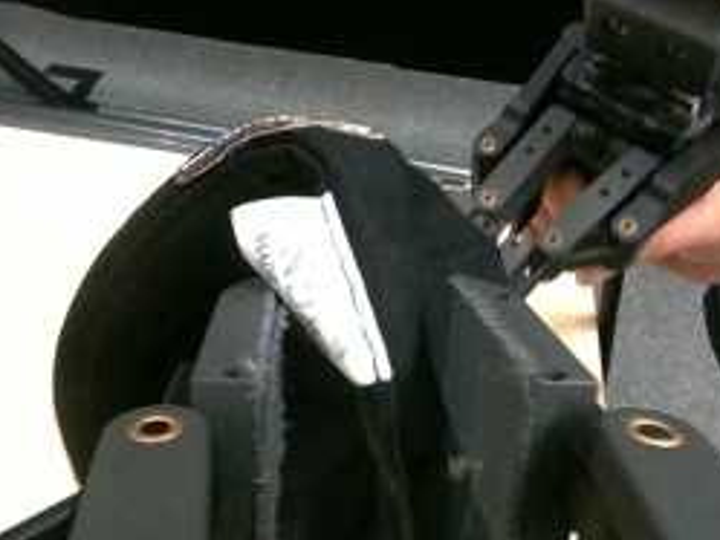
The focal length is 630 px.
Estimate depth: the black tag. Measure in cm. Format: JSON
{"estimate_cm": null}
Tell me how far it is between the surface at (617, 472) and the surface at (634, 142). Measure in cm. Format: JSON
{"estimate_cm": 18.4}
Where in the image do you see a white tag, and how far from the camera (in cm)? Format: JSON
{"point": [310, 281], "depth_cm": 9.3}
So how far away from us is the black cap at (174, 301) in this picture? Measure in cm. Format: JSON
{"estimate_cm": 11.1}
